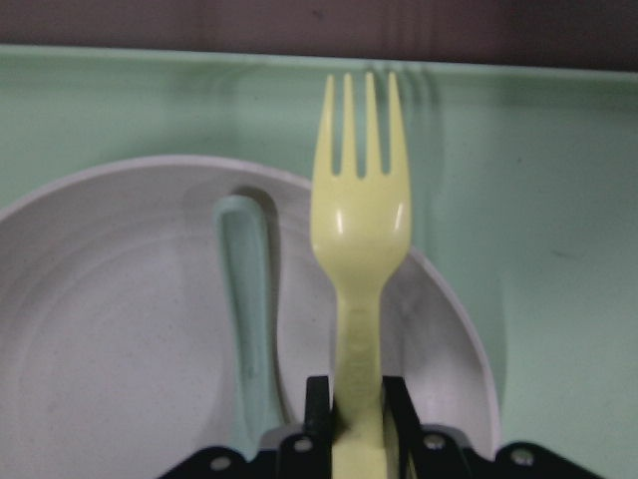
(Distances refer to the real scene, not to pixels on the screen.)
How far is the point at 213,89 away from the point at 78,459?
0.145m

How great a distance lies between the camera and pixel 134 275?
0.528 feet

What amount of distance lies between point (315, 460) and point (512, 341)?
0.102 meters

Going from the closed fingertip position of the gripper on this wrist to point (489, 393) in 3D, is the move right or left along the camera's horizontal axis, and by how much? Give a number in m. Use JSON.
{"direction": "right", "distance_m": 0.042}

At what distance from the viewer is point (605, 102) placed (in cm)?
16.0

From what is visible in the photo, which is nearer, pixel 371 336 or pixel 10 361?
pixel 371 336

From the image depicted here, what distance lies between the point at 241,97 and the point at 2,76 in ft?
0.256

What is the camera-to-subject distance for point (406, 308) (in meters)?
0.159

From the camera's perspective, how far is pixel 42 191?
0.428 feet

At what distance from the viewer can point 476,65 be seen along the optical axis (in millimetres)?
153

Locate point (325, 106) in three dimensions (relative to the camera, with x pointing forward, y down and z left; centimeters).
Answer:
(14.2, -4.1, -0.2)

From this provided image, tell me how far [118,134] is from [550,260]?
0.160m

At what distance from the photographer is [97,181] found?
0.133 meters

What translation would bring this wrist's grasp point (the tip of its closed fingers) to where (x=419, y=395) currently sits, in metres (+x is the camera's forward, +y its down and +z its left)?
(0.009, -0.001, -0.024)

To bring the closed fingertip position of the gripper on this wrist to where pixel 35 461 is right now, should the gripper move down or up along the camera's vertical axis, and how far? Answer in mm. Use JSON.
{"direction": "down", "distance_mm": 25}

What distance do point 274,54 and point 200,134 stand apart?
0.036 meters

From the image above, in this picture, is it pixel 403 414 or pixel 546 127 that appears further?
pixel 546 127

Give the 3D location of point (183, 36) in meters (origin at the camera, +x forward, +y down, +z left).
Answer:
(0.152, -0.067, 0.045)

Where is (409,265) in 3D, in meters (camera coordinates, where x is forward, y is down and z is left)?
(0.142, 0.008, -0.027)

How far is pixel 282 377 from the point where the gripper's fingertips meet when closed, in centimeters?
2.9

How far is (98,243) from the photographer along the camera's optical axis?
6.12 inches

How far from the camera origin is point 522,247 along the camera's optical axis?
0.555 ft

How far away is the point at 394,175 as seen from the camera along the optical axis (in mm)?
138

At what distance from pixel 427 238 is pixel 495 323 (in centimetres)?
4.3
